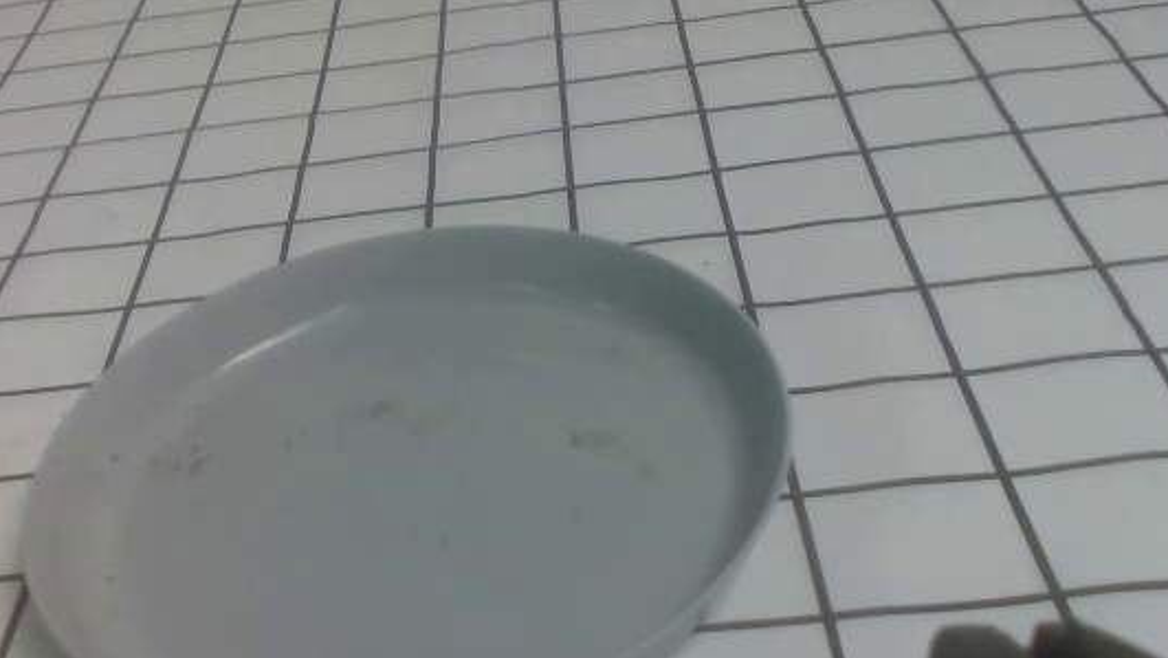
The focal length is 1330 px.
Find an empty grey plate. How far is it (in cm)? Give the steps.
Position in the image: (414, 489)
Endpoints: (20, 547), (790, 447)
Span in the image = sqrt((790 - 20)^2 + (547 - 447)^2) = 776 px
Physical span ≈ 19.7 cm
Distance from the camera = focal length * physical span / span in the image = 1330 * 19.7 / 776 = 33.8 cm
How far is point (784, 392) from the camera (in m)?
0.351
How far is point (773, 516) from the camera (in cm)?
34.8
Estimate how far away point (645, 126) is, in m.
0.521
